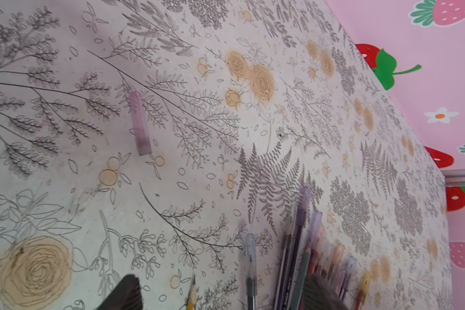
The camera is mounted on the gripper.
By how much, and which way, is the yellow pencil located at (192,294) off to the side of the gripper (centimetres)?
left: 2.6
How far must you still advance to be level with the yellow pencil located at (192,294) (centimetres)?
7.8
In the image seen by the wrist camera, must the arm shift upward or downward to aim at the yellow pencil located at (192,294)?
down
